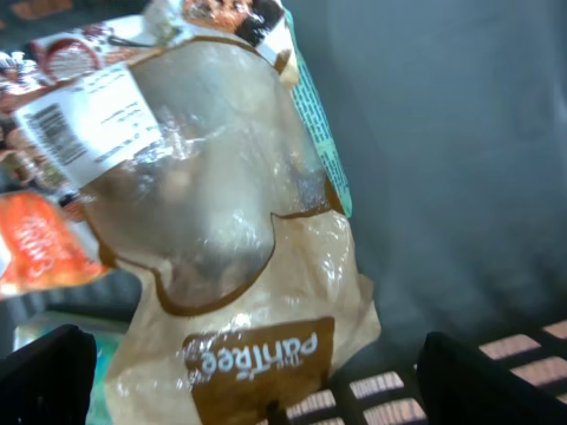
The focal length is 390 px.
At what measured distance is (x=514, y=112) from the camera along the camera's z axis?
228 mm

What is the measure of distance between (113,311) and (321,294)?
123 mm

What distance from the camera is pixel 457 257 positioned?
23.0cm

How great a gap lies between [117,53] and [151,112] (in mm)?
29

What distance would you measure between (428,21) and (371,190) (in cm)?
10.0

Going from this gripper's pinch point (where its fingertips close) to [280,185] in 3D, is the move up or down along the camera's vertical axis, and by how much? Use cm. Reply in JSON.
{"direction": "up", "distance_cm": 4.5}

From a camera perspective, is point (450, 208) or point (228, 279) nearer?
point (228, 279)

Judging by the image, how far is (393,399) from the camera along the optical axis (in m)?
0.194

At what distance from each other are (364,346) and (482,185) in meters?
0.115

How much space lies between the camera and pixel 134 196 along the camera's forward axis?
0.162 metres

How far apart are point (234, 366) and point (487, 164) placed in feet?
0.585

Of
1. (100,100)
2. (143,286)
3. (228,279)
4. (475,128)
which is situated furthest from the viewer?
(475,128)

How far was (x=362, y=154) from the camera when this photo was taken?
0.223 metres

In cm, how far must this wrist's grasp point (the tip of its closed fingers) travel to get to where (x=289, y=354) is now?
8.4

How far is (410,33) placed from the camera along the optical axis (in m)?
0.222

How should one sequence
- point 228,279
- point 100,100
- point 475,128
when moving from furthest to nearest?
1. point 475,128
2. point 228,279
3. point 100,100

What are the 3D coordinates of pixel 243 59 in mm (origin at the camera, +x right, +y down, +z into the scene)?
(-17, -65, 162)

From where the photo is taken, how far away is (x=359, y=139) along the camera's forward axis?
223mm

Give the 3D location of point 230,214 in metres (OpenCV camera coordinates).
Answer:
(-0.023, 0.001, 0.167)

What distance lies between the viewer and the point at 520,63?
0.226m

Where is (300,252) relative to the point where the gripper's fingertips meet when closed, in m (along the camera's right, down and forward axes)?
(0.015, -0.017, 0.067)

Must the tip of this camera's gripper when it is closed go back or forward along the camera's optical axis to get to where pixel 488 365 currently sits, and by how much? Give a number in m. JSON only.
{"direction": "back", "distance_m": 0.018}

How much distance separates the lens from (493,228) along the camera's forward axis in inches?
9.06

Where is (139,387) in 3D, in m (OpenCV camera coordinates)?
(-0.067, 0.082, 0.173)

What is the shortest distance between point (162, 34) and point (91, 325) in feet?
0.491

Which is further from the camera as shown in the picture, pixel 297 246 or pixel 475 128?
pixel 475 128
